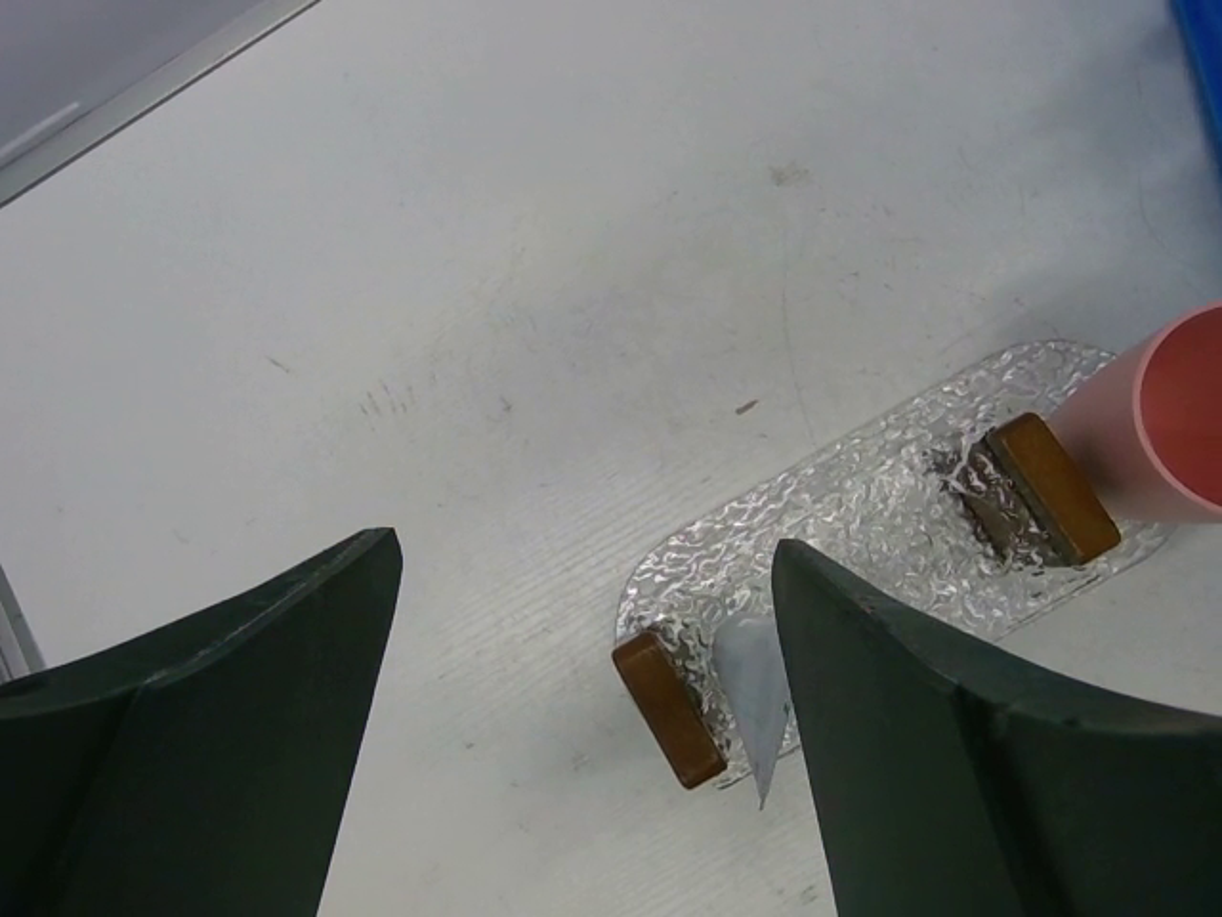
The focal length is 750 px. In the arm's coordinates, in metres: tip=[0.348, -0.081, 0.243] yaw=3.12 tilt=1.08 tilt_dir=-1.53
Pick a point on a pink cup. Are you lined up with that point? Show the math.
Pink cup: pixel (1138, 428)
Spot straight below the gripper: (654, 591)
Gap right in the image ≈ 0.174 m
Gap up in the image ≈ 0.053 m
Image right, in the arm's axes = (cos(yaw), sin(yaw)) = (cos(3.12), sin(3.12)) = (-1.000, 0.022)
Image up, in the arm's axes = (-sin(yaw), cos(yaw)) = (-0.022, -1.000)
Move = gap right * image right + gap up * image up = 0.174 * (-1.000, 0.022) + 0.053 * (-0.022, -1.000) = (-0.175, -0.049) m
Target = tip + move = (0.348, -0.081) + (-0.175, -0.049) = (0.173, -0.130) m
Length of the move = sqrt((-0.175)^2 + (-0.049)^2) = 0.182 m
Lined up (within 0.02 m)? 0.182 >= 0.02, so no
